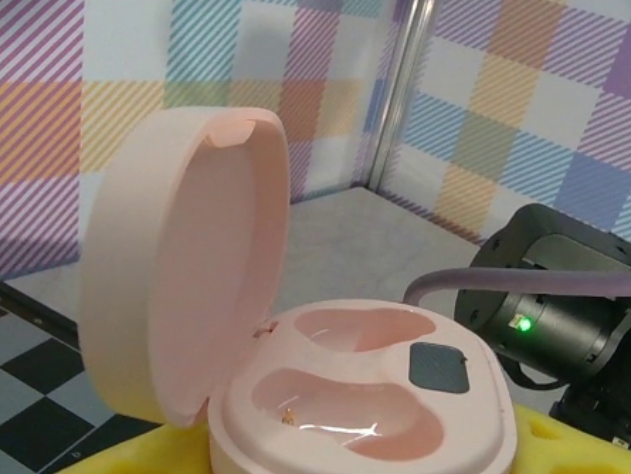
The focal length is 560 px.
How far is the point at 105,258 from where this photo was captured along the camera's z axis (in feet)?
0.22

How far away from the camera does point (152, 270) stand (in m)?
0.07

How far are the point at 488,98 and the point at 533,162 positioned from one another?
4.63 inches

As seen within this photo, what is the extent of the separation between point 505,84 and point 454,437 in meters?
0.81

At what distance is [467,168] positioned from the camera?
860 millimetres

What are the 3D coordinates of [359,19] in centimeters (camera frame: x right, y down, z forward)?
(6.2, -30.2, 76.6)

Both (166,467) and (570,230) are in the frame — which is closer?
(166,467)

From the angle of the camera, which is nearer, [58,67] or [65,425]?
[65,425]

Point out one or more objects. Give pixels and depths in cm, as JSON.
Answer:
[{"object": "pale pink charging case", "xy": [356, 436], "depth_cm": 7.5}]

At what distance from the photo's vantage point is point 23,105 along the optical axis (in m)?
0.47

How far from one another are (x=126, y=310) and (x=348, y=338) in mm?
42

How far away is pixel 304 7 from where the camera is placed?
672mm

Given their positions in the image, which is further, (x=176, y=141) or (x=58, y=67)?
(x=58, y=67)

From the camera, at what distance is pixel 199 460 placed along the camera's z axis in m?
0.08

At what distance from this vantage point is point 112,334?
0.07 m

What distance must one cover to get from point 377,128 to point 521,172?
0.24 meters

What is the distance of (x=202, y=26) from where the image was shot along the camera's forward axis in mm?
574

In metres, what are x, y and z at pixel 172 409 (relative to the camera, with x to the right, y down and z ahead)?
(-0.019, 0.023, 0.075)
